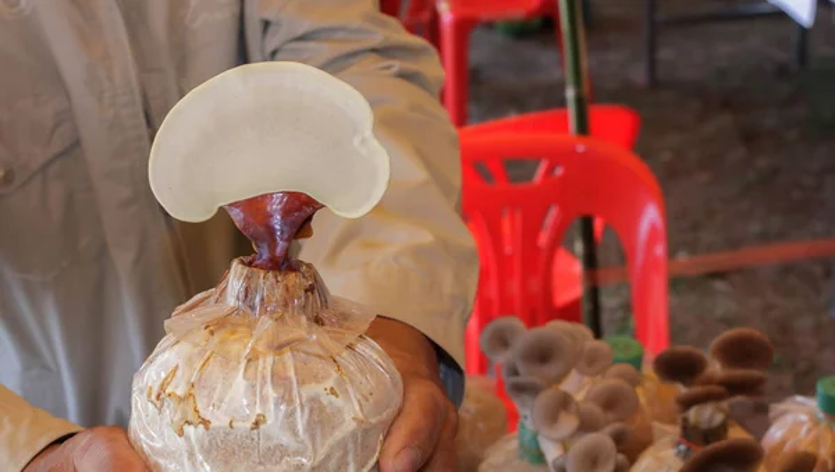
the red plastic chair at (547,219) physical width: 48 centimeters.
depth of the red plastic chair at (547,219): 313 centimeters.
